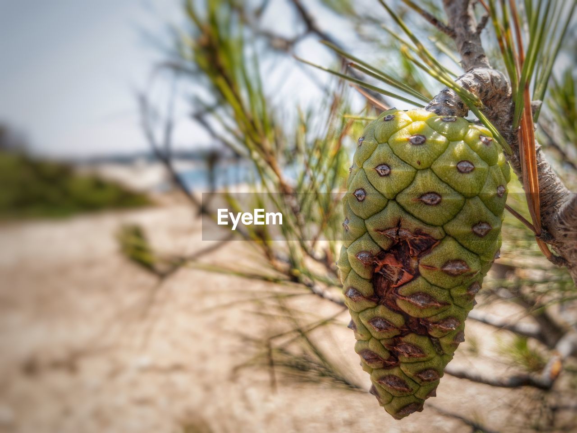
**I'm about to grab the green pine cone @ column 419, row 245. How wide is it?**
4.4 centimeters

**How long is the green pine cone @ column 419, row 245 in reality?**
8.8 centimeters

